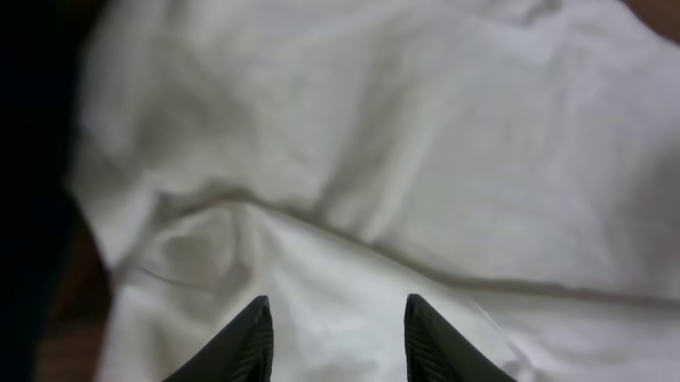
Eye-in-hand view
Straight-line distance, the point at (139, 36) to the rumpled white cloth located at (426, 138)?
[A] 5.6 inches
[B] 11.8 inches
[A] 5.6 inches
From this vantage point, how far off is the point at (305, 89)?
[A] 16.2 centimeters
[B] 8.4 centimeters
[A] 16.2 centimeters
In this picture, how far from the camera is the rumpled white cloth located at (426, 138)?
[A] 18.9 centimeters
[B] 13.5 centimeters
[A] 18.9 centimeters
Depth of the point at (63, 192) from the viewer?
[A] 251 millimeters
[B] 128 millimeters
[B] 128 millimeters
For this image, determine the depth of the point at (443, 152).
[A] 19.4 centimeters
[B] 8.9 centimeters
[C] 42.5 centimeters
[A] 19.4 centimeters
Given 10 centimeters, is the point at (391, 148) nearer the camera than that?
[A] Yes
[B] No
[B] No
